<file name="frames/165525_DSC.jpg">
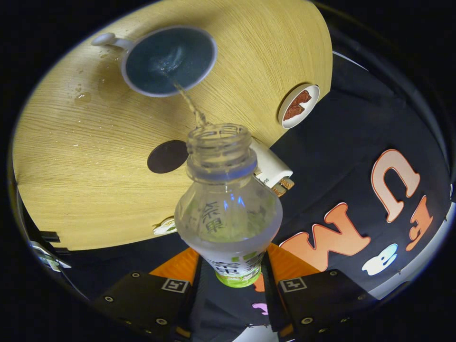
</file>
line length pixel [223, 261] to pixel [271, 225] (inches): 1.6
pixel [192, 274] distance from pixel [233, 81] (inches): 12.9
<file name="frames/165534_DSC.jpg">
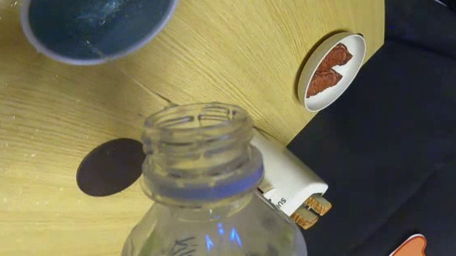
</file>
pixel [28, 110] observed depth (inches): 7.4
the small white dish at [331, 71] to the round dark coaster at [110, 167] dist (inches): 17.0
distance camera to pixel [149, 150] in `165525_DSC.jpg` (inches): 10.2
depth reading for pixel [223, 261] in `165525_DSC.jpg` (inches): 3.1
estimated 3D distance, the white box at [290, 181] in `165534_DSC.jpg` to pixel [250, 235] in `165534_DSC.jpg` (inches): 13.4
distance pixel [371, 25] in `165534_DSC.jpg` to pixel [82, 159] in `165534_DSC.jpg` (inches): 23.6
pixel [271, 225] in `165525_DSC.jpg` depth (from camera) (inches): 3.0
